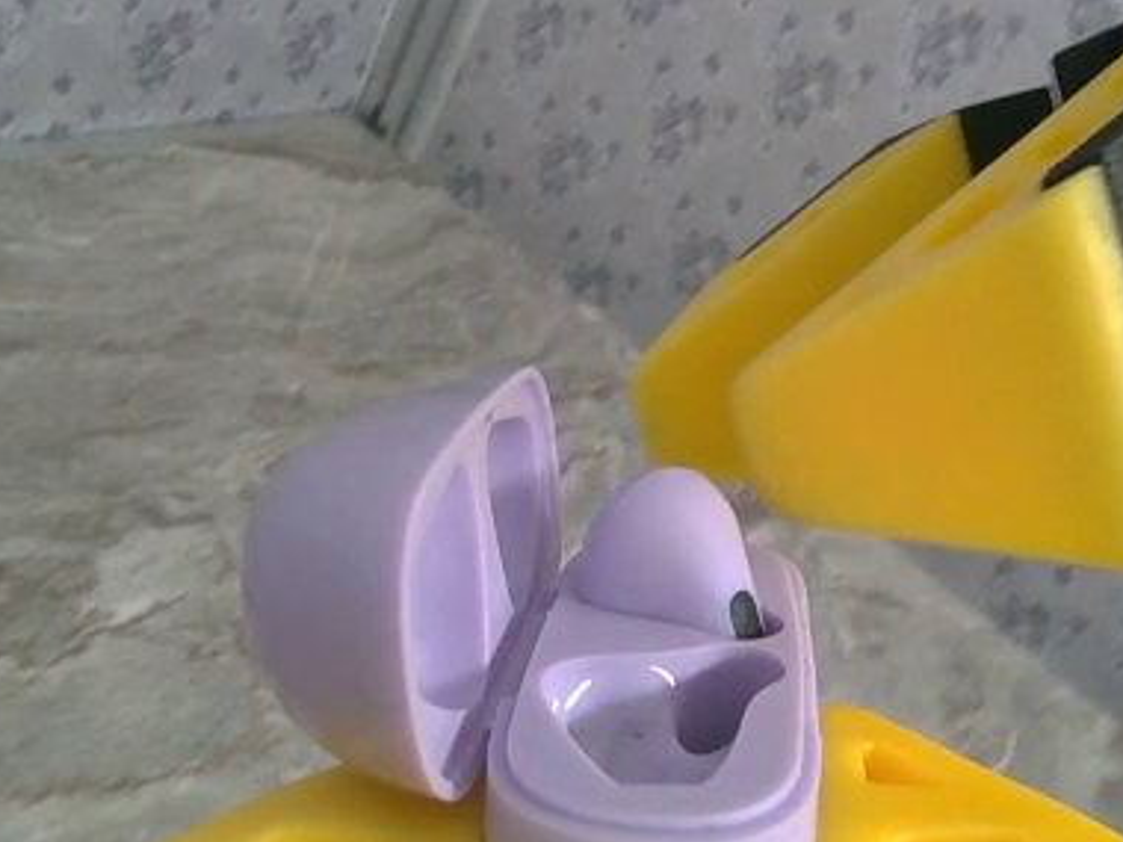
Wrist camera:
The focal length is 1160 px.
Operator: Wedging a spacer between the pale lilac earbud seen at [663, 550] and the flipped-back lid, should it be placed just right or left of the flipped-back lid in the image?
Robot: Right.
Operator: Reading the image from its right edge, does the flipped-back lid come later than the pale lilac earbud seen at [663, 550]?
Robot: Yes.
